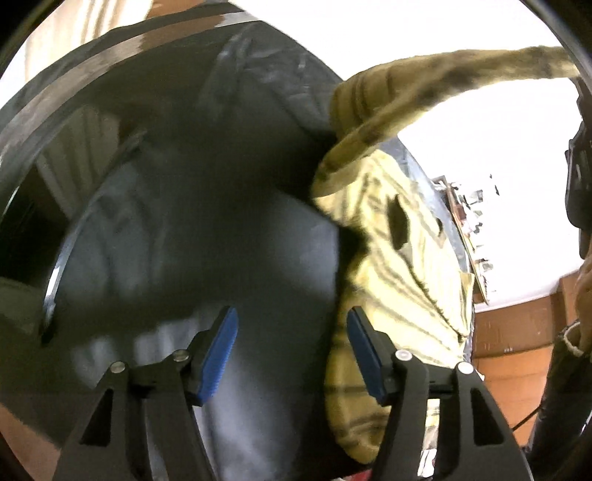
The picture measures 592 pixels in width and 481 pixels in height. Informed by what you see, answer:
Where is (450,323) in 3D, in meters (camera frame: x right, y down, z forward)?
(0.339, 0.156, 0.378)

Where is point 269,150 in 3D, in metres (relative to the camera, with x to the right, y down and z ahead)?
(-0.021, -0.098, 0.206)

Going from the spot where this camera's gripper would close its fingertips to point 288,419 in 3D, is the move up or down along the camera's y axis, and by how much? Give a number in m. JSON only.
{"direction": "down", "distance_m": 0.103}

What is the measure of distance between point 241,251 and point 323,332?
0.334ft

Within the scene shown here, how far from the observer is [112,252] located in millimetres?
106

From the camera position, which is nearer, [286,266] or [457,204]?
[286,266]

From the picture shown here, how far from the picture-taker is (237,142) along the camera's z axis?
0.606 feet

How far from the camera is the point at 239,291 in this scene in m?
0.16

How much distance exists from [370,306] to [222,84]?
0.29 metres

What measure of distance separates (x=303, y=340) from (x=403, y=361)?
11.9 cm

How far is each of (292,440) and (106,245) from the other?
20.3cm

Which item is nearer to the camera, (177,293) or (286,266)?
(177,293)

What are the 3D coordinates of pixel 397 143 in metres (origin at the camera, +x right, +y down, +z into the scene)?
(0.245, -0.247, 0.442)

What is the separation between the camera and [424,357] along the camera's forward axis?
0.29 meters

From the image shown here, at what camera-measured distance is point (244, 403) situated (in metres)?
0.13

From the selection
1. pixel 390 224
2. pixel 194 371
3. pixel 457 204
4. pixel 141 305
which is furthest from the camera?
pixel 457 204

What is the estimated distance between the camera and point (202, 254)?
0.14 metres

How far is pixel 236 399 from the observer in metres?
0.13

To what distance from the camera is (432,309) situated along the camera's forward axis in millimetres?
336

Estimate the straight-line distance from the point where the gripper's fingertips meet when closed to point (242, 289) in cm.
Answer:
4.5

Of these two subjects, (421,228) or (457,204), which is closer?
(421,228)

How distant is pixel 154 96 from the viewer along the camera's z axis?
0.14 metres

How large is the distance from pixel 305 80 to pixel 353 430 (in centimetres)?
47.7

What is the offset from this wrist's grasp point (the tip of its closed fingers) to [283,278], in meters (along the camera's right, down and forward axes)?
(-0.006, -0.012, 0.051)

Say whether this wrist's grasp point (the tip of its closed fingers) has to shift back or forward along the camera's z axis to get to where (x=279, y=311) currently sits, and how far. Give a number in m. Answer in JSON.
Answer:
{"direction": "forward", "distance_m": 0.040}

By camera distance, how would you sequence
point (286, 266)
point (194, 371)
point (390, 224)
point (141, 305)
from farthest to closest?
point (390, 224) → point (286, 266) → point (141, 305) → point (194, 371)

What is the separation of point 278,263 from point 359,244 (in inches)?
4.13
